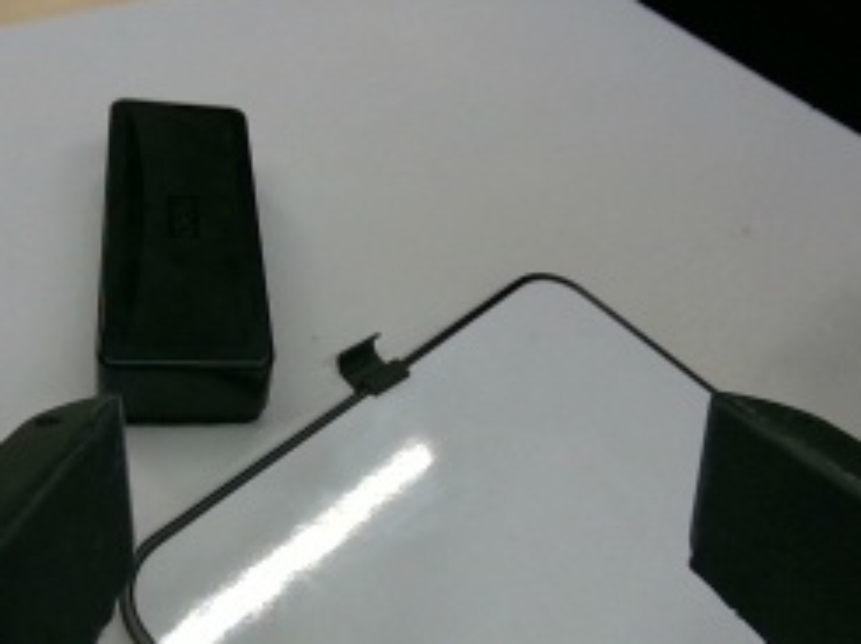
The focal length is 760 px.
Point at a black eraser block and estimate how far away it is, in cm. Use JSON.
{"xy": [187, 355], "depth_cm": 21.3}
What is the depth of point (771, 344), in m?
0.309
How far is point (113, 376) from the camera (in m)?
0.210
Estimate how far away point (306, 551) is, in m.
0.208
